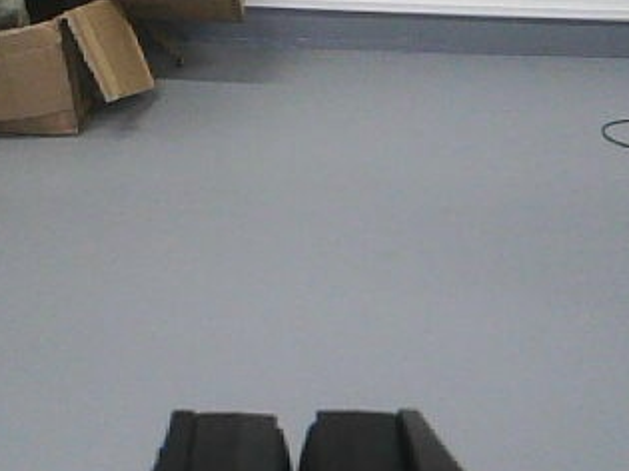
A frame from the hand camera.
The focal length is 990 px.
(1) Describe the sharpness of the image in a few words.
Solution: Slightly blurry, low resolution
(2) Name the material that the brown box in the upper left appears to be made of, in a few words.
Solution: Corrugated cardboard
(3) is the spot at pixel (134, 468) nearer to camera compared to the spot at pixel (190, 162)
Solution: yes
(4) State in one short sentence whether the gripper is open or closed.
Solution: The gripper looks nearly closed, with only a narrow gap between its dark fingers.
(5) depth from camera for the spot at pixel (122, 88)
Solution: 2.15 m from the camera.
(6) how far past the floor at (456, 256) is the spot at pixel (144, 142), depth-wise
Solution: 0.35 m, approximately.
